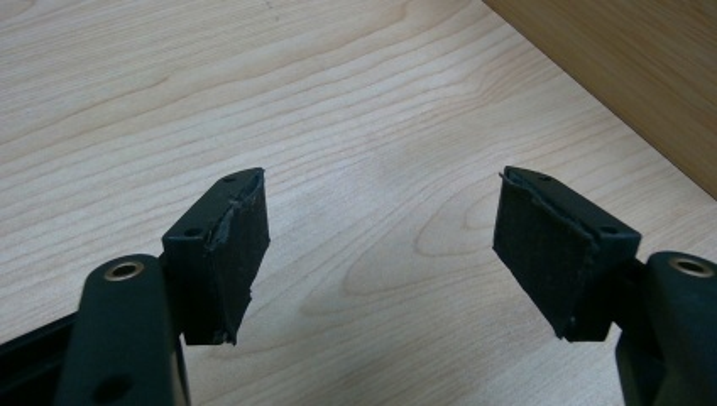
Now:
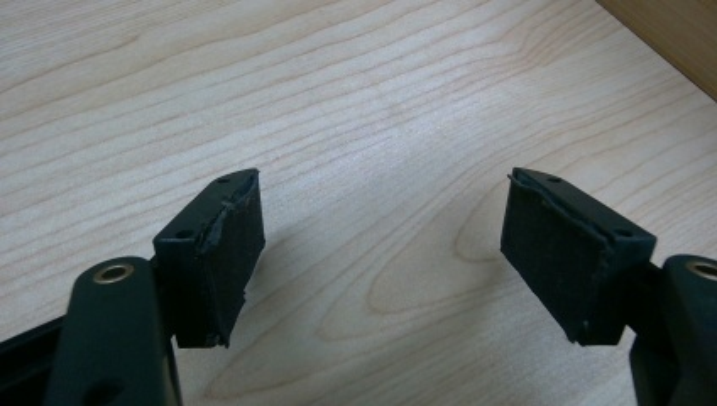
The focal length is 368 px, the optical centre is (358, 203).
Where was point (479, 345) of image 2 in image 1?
[432, 321]
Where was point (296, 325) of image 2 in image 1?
[285, 303]
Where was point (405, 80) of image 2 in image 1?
[381, 113]
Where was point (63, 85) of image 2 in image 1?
[106, 115]
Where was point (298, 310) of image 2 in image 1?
[287, 291]
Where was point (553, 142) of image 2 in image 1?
[501, 163]
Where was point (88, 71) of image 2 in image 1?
[127, 105]
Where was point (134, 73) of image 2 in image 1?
[163, 106]
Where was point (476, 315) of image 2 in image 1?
[430, 297]
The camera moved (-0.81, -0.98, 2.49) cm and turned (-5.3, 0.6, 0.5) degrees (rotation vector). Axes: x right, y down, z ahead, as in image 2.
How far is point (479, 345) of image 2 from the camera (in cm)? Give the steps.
In image 1: (432, 321)
Lens distortion: small
Corrected for the turn = (432, 321) rotated by (5.3, -0.6, -0.5) degrees = (427, 284)
Disparity in y = 284 - 345 = -61 px
Pixels from centre = 284 - 203 = 81 px
Depth = (focal length * move down - pixels from centre * move ahead) / disparity = (368 * (-0.98) - 81 * 2.49) / (-61) = (-360.64 - 201.69) / (-61) = -562.33 / (-61) = 9.2 cm
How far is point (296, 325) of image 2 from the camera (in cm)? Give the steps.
In image 1: (285, 303)
Lens distortion: small
Corrected for the turn = (285, 303) rotated by (5.3, -0.6, -0.5) degrees = (283, 268)
Disparity in y = 268 - 325 = -57 px
Pixels from centre = 268 - 203 = 65 px
Depth = (focal length * move down - pixels from centre * move ahead) / disparity = (368 * (-0.98) - 65 * 2.49) / (-57) = (-360.64 - 161.85) / (-57) = -522.49 / (-57) = 9.2 cm
